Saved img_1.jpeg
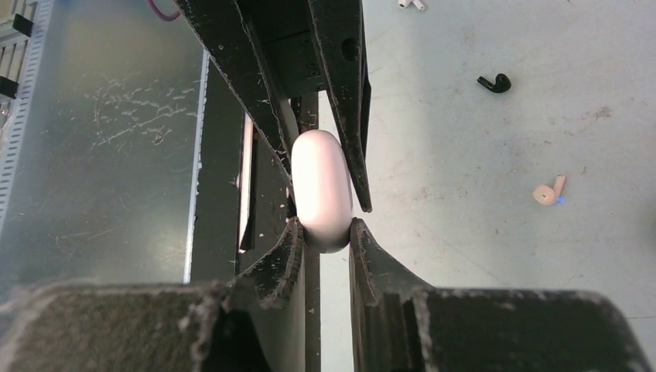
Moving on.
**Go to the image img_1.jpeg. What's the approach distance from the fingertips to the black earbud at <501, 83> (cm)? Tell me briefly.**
Roughly 19 centimetres ahead of the tips.

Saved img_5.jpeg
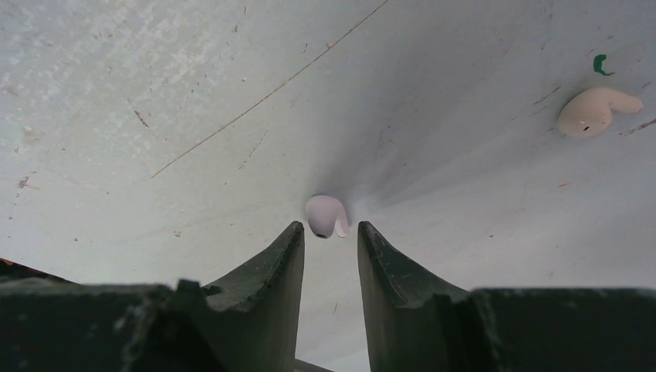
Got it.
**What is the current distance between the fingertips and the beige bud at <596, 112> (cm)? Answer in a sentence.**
It's 11 centimetres.

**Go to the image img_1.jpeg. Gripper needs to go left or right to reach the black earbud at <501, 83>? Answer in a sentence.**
For the black earbud at <501, 83>, it's right.

